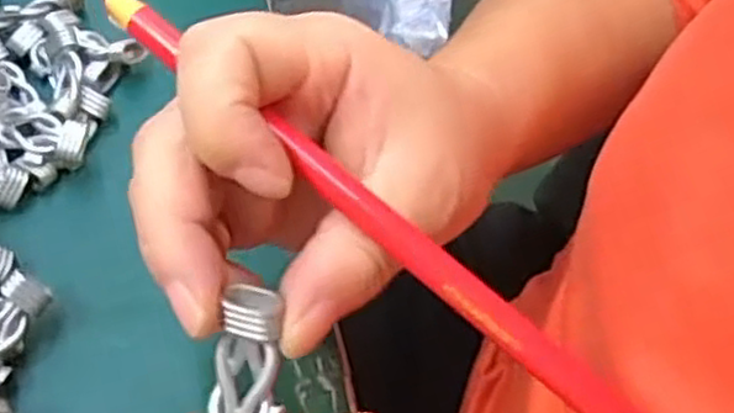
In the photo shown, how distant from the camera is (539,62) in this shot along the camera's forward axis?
0.935 feet

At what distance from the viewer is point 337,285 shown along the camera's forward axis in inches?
7.69

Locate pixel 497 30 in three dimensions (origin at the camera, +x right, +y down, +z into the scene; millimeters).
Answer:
(45, -62, 297)

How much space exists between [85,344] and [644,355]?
17.2 centimetres

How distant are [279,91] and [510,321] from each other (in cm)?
7.4

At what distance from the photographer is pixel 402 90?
0.706 feet

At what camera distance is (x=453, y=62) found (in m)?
0.28

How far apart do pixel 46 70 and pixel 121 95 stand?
3.3cm

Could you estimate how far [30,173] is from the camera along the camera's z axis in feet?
0.97

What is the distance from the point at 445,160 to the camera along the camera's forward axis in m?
0.22

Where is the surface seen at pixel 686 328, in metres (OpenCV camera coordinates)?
(0.082, 0.031, 0.230)

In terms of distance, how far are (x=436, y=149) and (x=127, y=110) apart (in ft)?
0.51

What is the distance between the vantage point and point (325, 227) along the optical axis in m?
0.20

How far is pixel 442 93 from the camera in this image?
0.23m

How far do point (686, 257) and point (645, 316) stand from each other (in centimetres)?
2.1

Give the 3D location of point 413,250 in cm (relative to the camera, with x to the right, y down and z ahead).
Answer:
(1.0, 1.0, 19.6)

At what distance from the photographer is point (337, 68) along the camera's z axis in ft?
0.67
